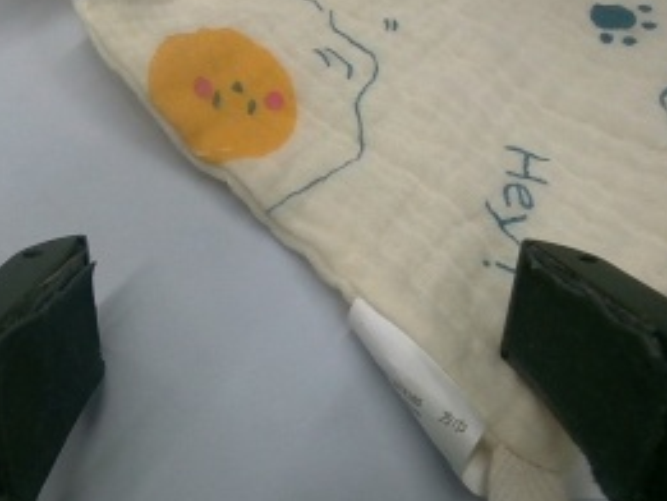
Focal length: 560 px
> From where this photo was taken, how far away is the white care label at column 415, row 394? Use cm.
9.9
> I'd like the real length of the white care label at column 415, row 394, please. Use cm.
3.7
